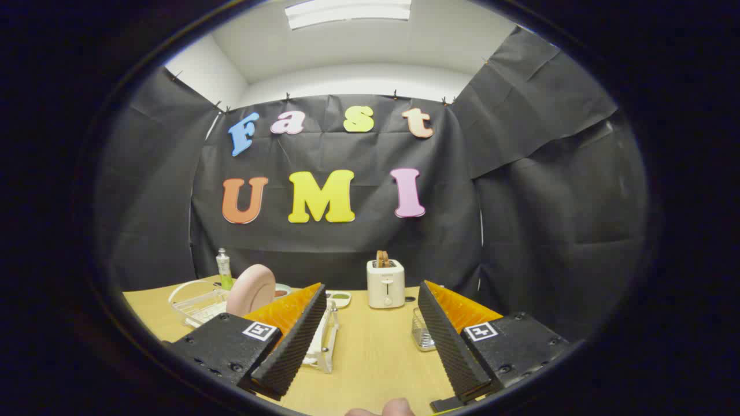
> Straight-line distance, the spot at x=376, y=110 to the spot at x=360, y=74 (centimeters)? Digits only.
58.8
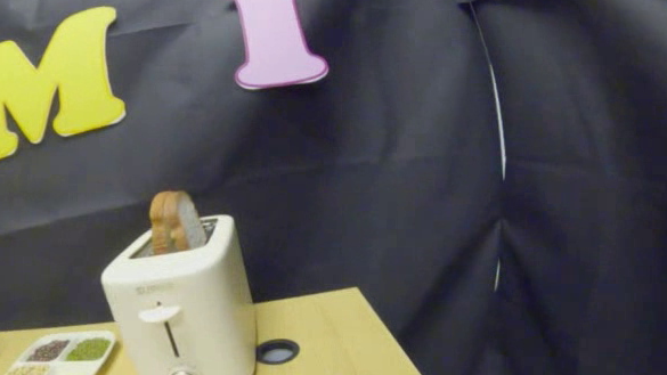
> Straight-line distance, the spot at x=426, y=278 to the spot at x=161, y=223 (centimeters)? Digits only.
55.2
